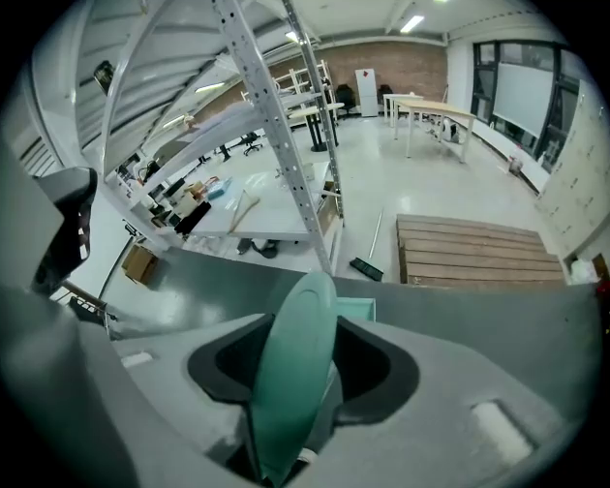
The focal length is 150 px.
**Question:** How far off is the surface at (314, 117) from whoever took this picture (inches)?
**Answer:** 81.2 inches

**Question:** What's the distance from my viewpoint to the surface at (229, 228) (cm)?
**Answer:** 71.4 centimeters

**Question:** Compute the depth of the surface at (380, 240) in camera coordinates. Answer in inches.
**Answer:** 44.4 inches

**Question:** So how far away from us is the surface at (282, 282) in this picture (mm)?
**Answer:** 790 millimeters

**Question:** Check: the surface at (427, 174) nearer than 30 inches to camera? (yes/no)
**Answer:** no

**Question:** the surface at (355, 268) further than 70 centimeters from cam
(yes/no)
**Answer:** yes

